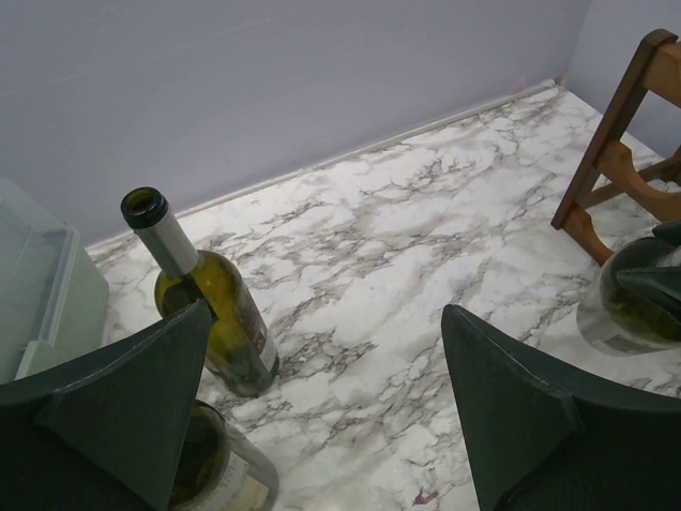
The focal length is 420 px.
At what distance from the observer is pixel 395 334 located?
51.8cm

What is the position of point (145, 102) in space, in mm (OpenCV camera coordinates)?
(-250, -196, 538)

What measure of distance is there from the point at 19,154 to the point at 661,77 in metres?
0.712

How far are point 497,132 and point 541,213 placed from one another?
0.193 metres

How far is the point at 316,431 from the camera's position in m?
0.457

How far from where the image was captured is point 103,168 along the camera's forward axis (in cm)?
57.8

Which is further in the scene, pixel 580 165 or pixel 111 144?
pixel 111 144

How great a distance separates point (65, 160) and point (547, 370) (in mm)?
632

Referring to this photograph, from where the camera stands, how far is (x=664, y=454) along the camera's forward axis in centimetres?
5.1

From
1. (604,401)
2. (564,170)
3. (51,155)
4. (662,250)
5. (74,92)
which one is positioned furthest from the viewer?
(564,170)

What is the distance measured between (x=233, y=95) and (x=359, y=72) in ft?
0.629

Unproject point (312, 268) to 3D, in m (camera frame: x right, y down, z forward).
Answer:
(-0.039, 0.018, 0.588)

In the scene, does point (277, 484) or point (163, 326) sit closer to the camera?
point (163, 326)

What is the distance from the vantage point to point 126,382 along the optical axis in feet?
0.300

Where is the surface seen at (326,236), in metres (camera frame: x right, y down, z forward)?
(-0.021, -0.028, 0.620)

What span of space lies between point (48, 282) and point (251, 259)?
24.3 centimetres

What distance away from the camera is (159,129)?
0.570 metres

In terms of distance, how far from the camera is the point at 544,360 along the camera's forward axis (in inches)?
3.67

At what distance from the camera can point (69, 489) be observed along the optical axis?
73 millimetres

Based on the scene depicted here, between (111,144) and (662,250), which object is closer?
(662,250)

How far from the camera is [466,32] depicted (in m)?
0.661

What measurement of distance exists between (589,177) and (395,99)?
328 millimetres

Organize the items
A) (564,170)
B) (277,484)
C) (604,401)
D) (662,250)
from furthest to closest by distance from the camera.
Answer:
(564,170) → (277,484) → (662,250) → (604,401)
